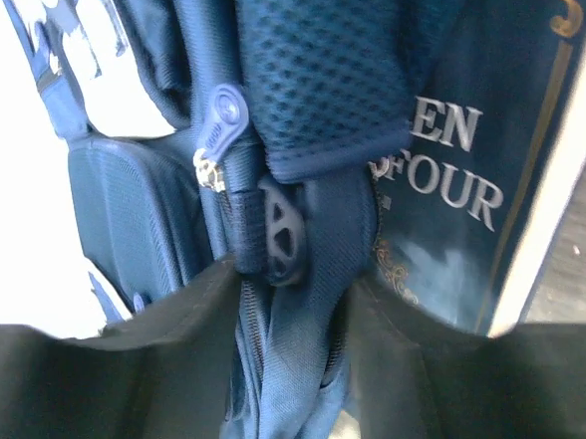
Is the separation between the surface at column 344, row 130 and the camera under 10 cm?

yes

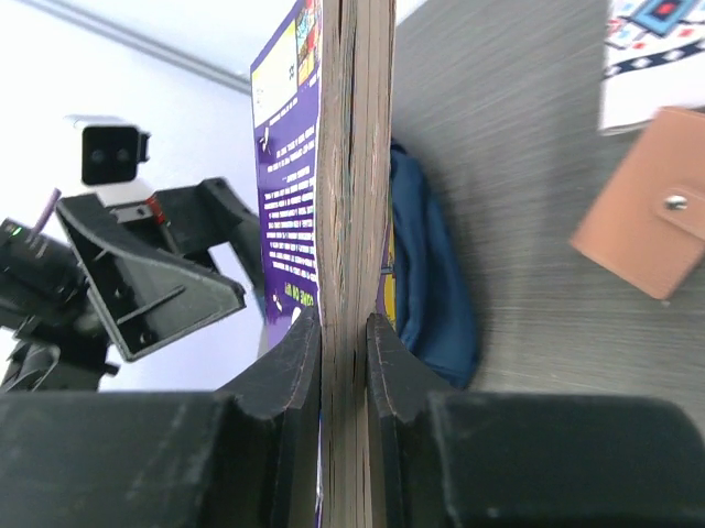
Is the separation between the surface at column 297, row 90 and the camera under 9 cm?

no

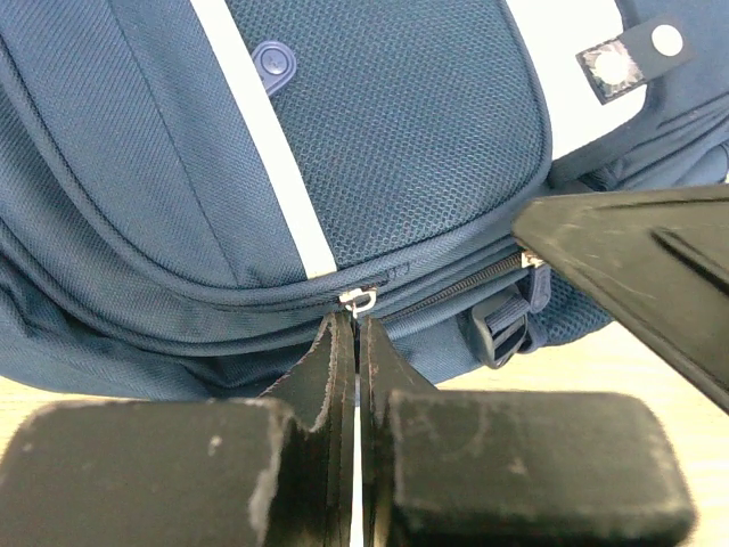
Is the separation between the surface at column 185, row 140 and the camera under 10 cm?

no

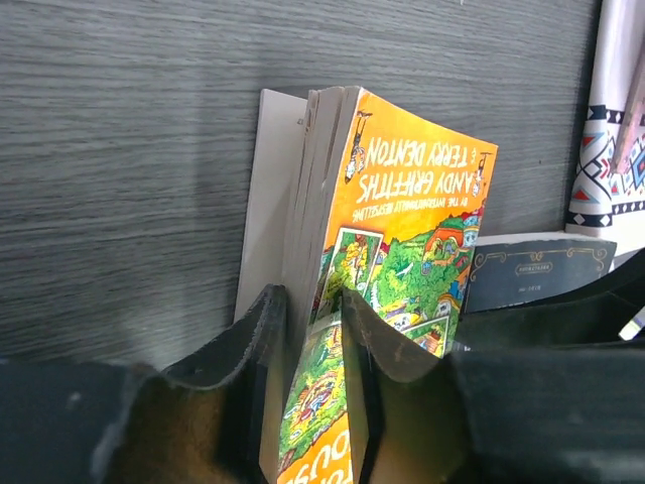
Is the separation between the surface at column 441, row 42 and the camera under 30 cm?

yes

